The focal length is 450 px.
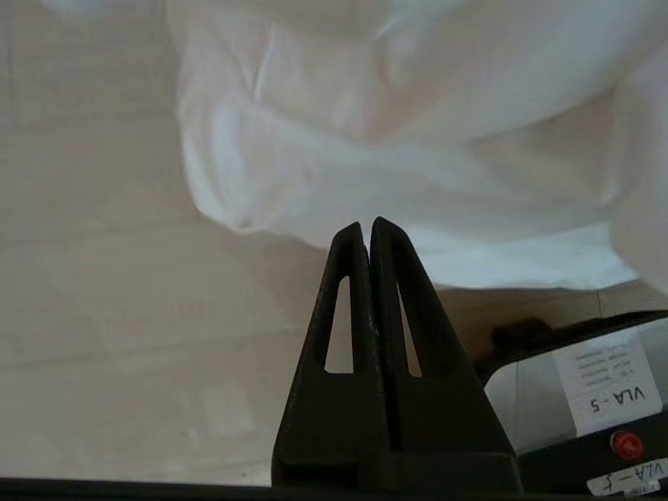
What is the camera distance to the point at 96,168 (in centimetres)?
78.6

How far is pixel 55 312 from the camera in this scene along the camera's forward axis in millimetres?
761

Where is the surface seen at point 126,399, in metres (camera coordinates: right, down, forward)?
(-0.345, 0.248, 0.743)

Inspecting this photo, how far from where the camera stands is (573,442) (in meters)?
0.50

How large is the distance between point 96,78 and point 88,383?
526 millimetres

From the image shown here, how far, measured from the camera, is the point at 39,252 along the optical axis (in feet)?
2.54

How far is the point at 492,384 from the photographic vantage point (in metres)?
0.50

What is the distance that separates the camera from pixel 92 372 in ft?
2.46

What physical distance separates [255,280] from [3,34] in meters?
0.62

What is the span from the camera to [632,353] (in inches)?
19.96

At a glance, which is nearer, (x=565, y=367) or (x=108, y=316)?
(x=565, y=367)

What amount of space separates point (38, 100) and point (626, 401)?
3.244ft

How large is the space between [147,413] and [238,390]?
0.16 metres

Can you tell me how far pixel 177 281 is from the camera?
0.76 m

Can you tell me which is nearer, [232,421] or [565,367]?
[565,367]

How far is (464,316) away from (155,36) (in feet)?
2.33

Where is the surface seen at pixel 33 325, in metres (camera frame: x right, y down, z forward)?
(-0.513, 0.128, 0.759)

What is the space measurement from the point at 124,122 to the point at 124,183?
0.11m

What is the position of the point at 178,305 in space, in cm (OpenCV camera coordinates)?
(-26.1, 9.2, 75.5)

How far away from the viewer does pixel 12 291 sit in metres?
0.77
